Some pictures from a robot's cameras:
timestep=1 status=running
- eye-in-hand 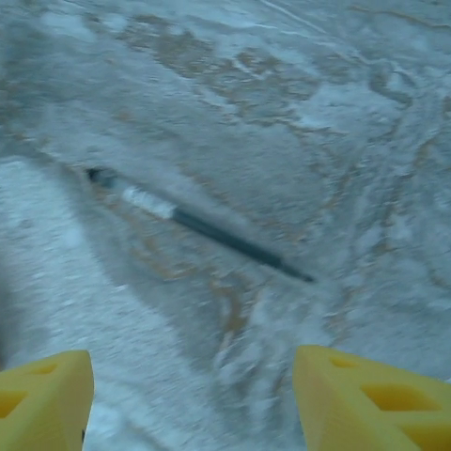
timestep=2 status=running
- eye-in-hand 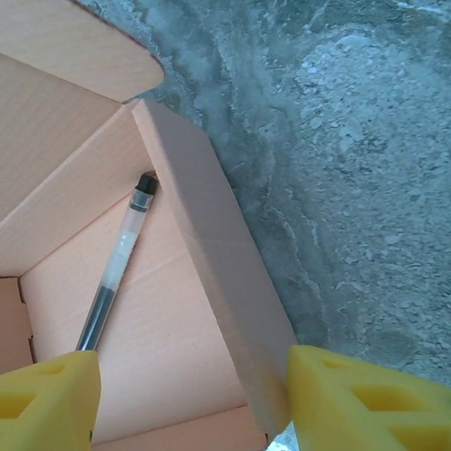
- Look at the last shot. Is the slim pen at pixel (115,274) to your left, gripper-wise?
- yes
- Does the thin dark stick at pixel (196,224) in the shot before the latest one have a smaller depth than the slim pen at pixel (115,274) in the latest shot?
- no
